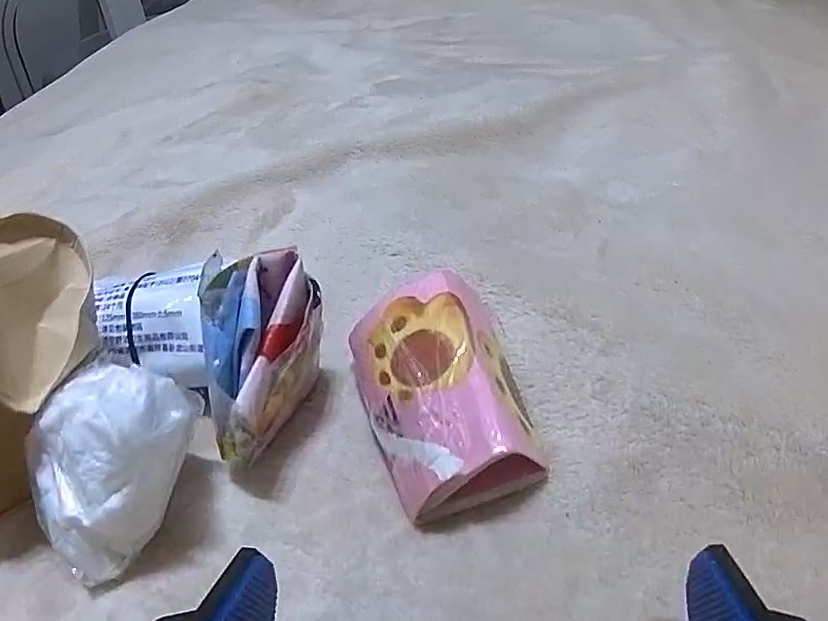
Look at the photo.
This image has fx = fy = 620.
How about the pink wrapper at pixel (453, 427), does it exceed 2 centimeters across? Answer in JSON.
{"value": true}
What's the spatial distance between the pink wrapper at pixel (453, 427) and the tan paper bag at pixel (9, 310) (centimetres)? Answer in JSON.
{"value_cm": 11.8}
